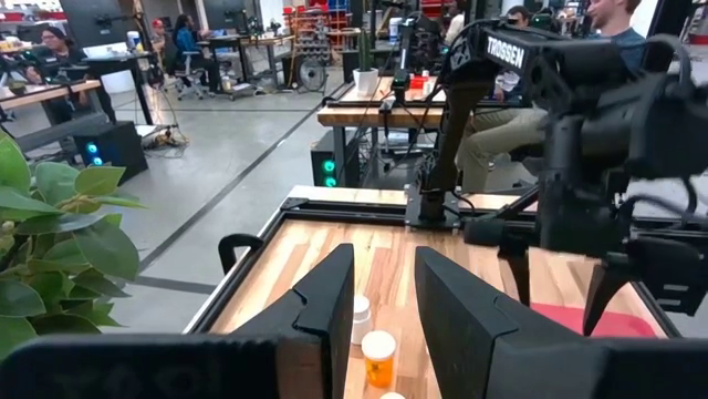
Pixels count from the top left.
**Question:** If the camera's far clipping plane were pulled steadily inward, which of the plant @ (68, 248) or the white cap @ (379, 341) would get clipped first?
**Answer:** The white cap

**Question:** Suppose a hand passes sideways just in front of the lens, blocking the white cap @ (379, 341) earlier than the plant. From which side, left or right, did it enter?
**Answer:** Right

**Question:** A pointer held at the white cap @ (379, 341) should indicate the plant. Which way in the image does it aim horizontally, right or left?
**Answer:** Left

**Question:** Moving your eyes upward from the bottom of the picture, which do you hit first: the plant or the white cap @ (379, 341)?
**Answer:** The white cap

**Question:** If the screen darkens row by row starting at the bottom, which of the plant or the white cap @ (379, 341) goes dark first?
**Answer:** The white cap

